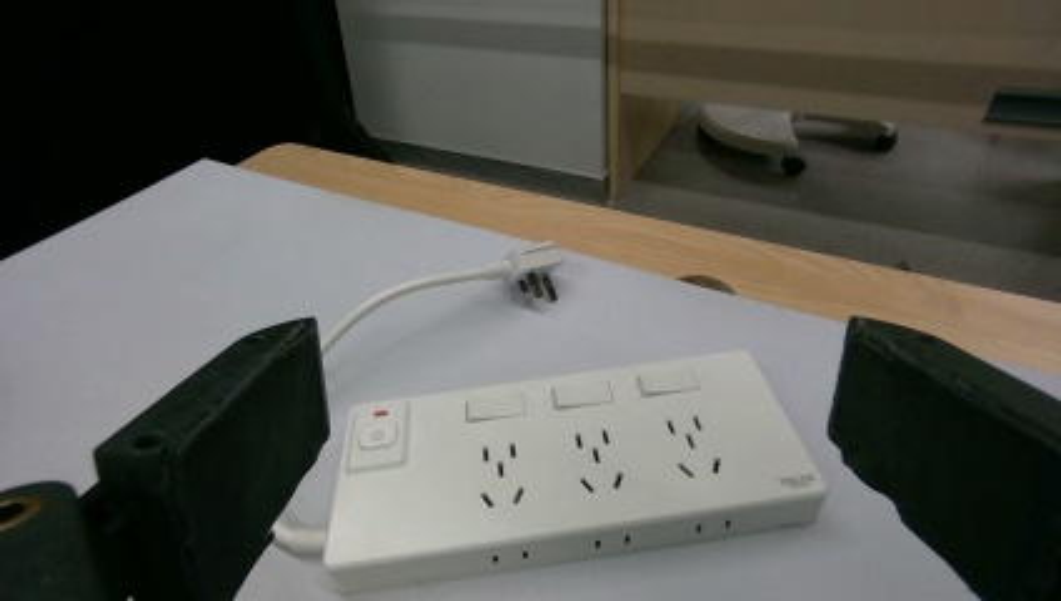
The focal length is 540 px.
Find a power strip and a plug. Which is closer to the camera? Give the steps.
Power strip: pixel (634, 457), depth ~ 24.5 cm
Plug: pixel (531, 261), depth ~ 35.1 cm
Depths: 24.5 < 35.1
Closer to the camera: power strip
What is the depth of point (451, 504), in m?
0.236
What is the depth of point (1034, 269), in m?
1.293
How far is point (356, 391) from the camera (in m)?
0.322
